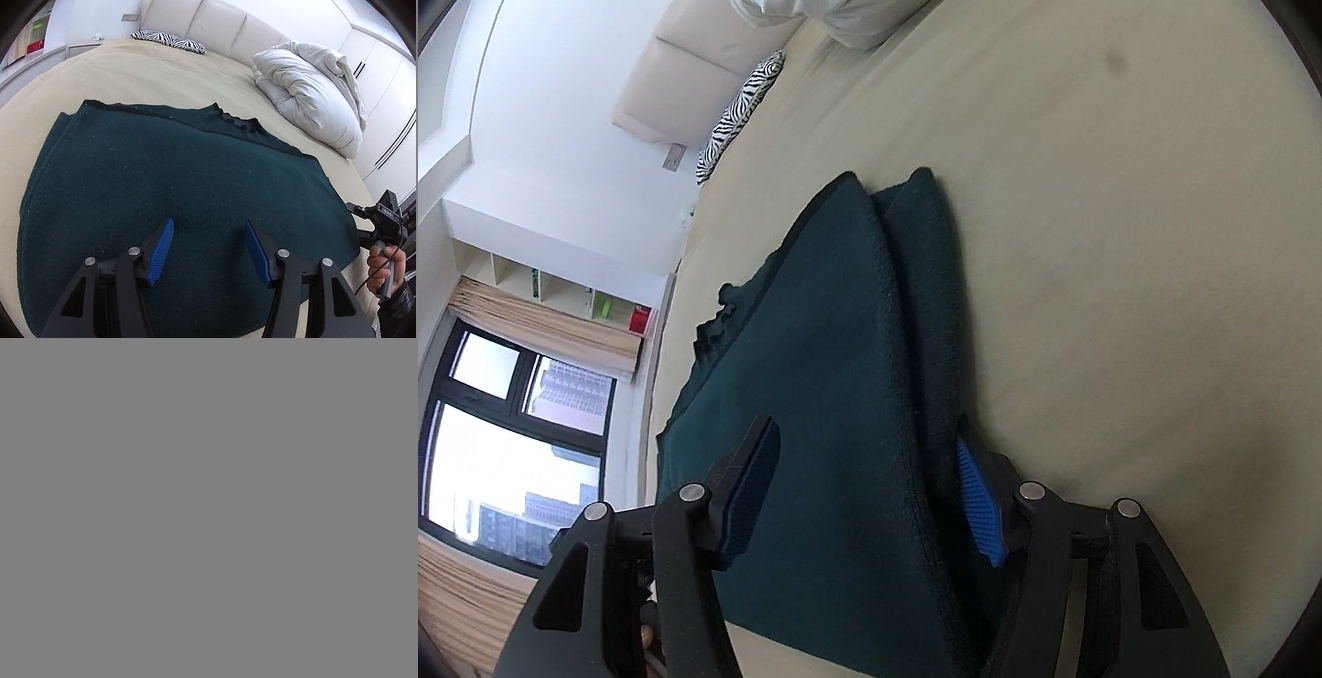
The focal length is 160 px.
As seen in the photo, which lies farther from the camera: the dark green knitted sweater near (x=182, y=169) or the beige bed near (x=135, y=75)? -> The beige bed
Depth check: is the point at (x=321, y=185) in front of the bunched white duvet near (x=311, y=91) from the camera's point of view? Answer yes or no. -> Yes
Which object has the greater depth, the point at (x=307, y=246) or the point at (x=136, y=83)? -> The point at (x=136, y=83)
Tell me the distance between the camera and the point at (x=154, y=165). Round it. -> 13 centimeters
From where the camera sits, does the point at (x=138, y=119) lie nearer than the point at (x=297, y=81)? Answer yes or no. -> Yes
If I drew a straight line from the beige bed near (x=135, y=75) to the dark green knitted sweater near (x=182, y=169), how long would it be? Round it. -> 28 centimeters
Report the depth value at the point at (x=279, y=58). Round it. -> 46 centimeters
